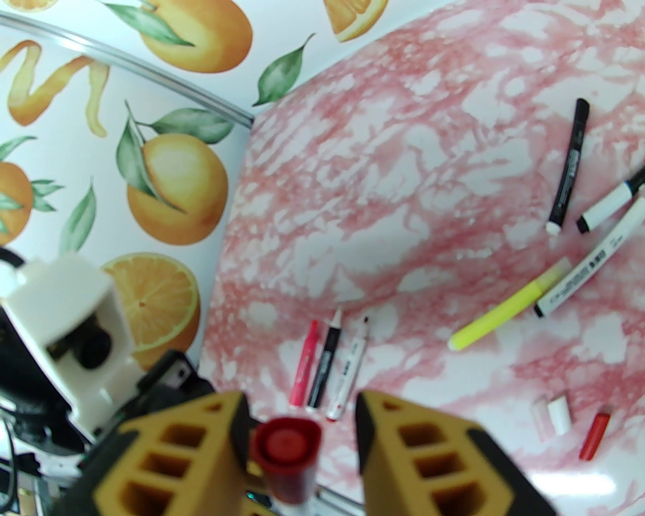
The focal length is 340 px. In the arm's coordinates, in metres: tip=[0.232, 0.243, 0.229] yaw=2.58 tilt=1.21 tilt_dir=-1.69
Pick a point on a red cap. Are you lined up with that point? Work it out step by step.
Red cap: at (285, 447)
Going straight down, the gripper lands at: (510, 388)
Error right in the picture ≈ 0.006 m (measured in the arm's xy plane; from this camera angle, the point appears left of the landing spot)
Error up in the picture ≈ -0.010 m
Picture right, in the arm's axes = (cos(yaw), sin(yaw)) = (cos(2.58), sin(2.58)) = (-0.846, 0.533)
Picture up, in the arm's axes = (-sin(yaw), cos(yaw)) = (-0.533, -0.846)
Move = error right × picture right + error up × picture up = 0.006 × (-0.846, 0.533) + (-0.010) × (-0.533, -0.846) = (0.000, 0.012) m
Target = tip + move = (0.232, 0.243) + (0.000, 0.012) = (0.232, 0.255) m
Length of the move = √(0.000² + 0.012²) = 0.012 m
Lined up (within 0.02 m)? 0.012 < 0.02, so yes
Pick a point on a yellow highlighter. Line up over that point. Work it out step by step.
Yellow highlighter: at (536, 289)
Going straight down, the gripper lands at: (510, 388)
Error right in the picture ≈ 0.041 m
Error up in the picture ≈ 0.073 m
Picture right, in the arm's axes = (cos(yaw), sin(yaw)) = (cos(2.58), sin(2.58)) = (-0.846, 0.533)
Picture up, in the arm's axes = (-sin(yaw), cos(yaw)) = (-0.533, -0.846)
Move = error right × picture right + error up × picture up = 0.041 × (-0.846, 0.533) + 0.073 × (-0.533, -0.846) = (-0.074, -0.040) m
Target = tip + move = (0.232, 0.243) + (-0.074, -0.040) = (0.158, 0.203) m
Length of the move = √((-0.074)² + (-0.040)²) = 0.084 m
Already lined up (within 0.02 m)? 0.084 ≥ 0.02, so no
